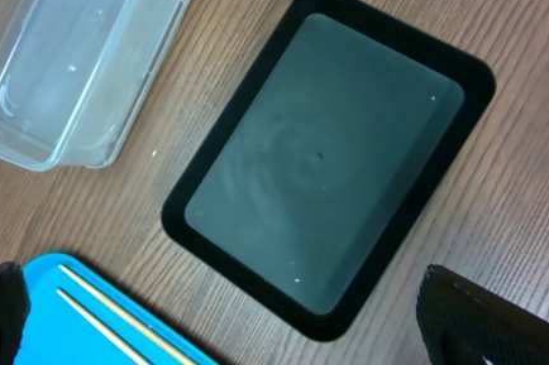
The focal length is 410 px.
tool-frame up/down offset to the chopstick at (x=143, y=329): 26 centimeters down
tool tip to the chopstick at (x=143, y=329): 34 centimeters
